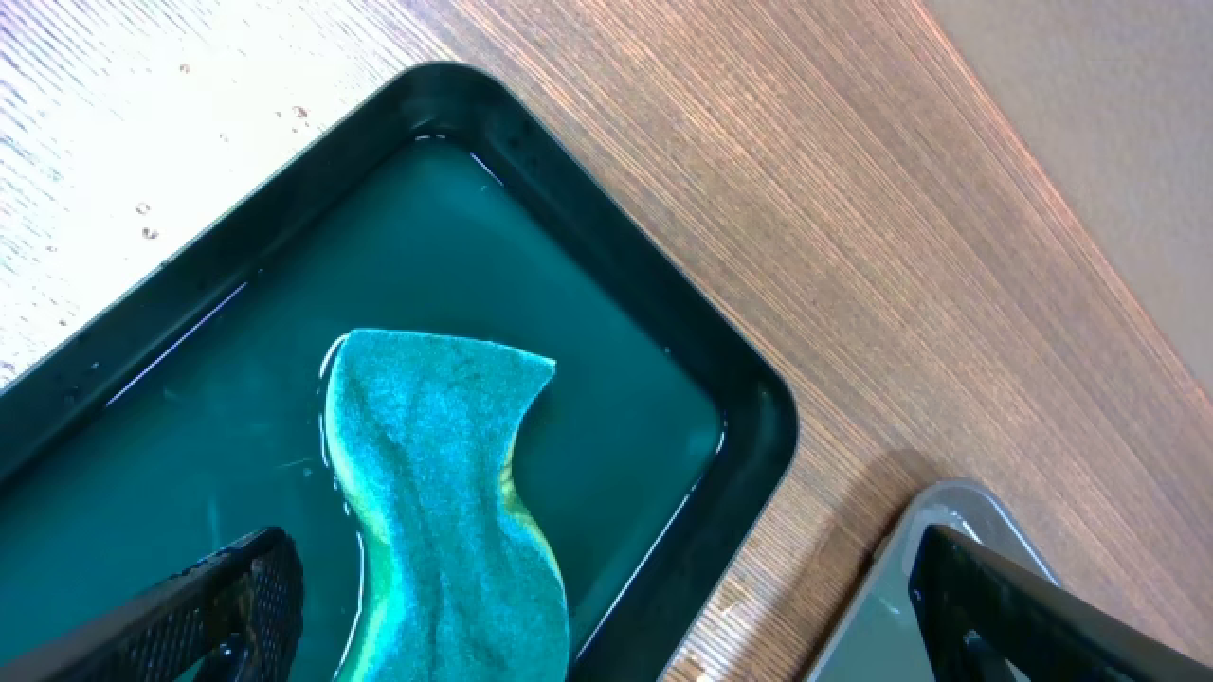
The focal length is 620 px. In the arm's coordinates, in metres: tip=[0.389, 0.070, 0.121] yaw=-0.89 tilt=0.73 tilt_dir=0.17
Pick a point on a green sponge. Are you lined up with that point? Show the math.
Green sponge: pixel (431, 394)
Spot straight below the gripper: (470, 502)
Error right in the picture ≈ -0.013 m
Error up in the picture ≈ 0.032 m
Picture right, in the arm's axes = (cos(yaw), sin(yaw)) = (cos(-0.89), sin(-0.89)) = (0.629, -0.777)
Picture up, in the arm's axes = (-sin(yaw), cos(yaw)) = (0.777, 0.629)
Move = error right × picture right + error up × picture up = -0.013 × (0.629, -0.777) + 0.032 × (0.777, 0.629) = (0.017, 0.030) m
Goal = tip + move = (0.389, 0.070) + (0.017, 0.030) = (0.406, 0.100) m
Distance to move = √(0.017² + 0.030²) = 0.034 m
Lined up (within 0.02 m)? 0.034 ≥ 0.02, so no
